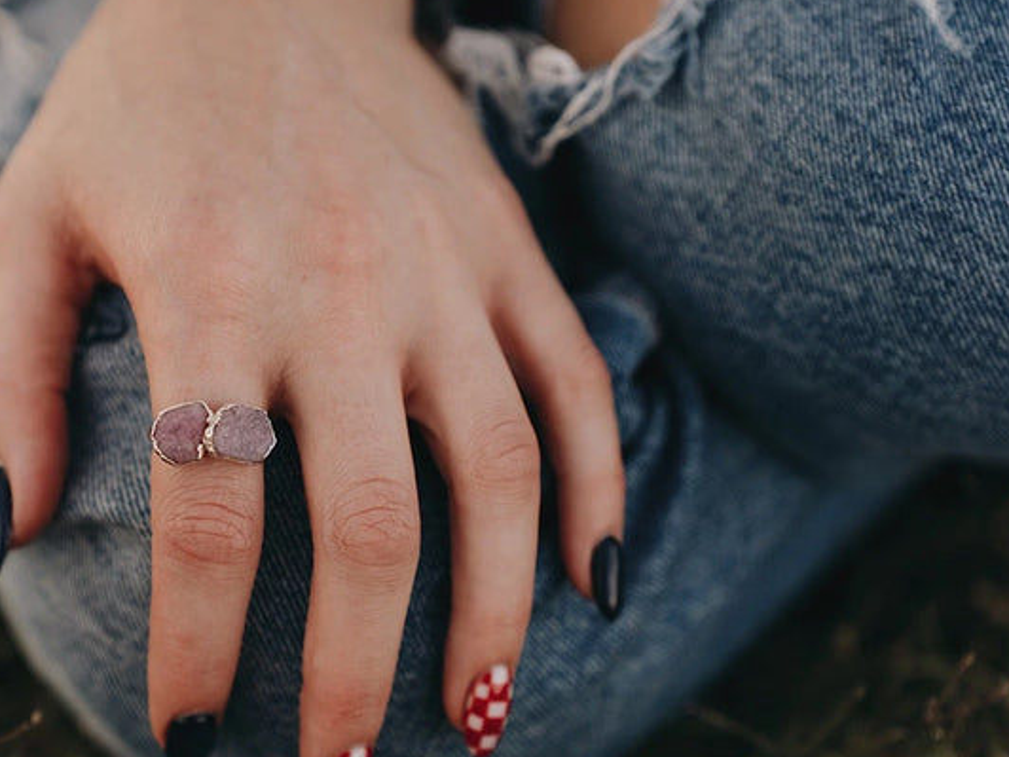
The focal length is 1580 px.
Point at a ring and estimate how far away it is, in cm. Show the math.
Position in the image: (211, 433)
Edges: (150, 433), (274, 433)
Size in pixels = 274 − 150 = 124 px
Physical size ≈ 2.1 cm
Depth = focal length × physical size ÷ size in pixels = 1580 × 2.1 ÷ 124 = 26.8 cm
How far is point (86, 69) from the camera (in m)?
0.312
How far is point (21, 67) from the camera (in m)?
0.357
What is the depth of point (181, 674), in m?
0.282
